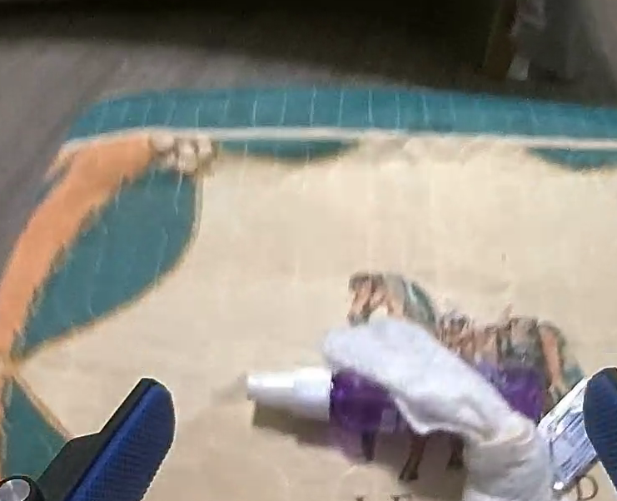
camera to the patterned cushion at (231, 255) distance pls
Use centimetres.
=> approx. 27.6 cm
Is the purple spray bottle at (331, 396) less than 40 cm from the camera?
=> yes
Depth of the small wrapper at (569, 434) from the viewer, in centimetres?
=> approx. 19.8 cm
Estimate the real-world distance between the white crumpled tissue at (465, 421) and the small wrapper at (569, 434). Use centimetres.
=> approx. 6.4 cm
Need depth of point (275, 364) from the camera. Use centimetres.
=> approx. 23.9 cm
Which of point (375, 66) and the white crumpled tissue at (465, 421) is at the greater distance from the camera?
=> point (375, 66)
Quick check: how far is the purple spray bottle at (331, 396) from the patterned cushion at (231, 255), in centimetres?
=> approx. 10.4 cm
